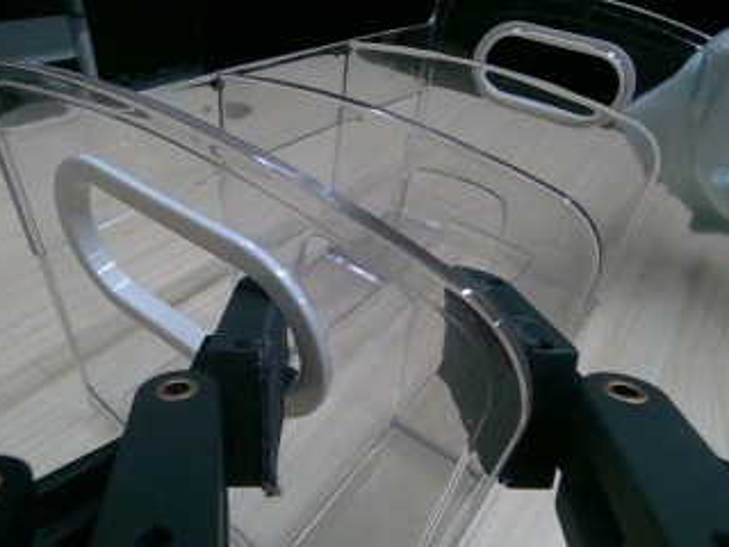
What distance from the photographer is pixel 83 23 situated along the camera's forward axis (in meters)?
1.713

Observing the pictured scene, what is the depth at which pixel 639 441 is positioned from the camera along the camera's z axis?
60 mm

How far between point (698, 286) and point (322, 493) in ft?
0.926

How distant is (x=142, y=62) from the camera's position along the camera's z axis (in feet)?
7.214

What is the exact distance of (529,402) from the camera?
0.242 ft

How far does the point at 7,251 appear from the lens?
27.3 cm

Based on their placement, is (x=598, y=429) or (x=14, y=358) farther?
(x=14, y=358)

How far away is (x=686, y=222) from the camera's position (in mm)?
399

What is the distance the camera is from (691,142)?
0.854ft

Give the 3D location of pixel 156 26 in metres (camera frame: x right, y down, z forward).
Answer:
(-0.942, -1.117, 2.153)

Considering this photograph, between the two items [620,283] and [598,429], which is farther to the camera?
[620,283]

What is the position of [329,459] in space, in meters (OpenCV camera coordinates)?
(-0.014, 0.074, 0.195)

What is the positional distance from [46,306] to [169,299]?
62 millimetres

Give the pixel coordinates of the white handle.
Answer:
(185, 245)

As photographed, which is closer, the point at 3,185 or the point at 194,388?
the point at 194,388

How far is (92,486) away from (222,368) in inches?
0.88

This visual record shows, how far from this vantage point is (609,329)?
28.6 cm

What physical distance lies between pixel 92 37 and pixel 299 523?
91.40 inches
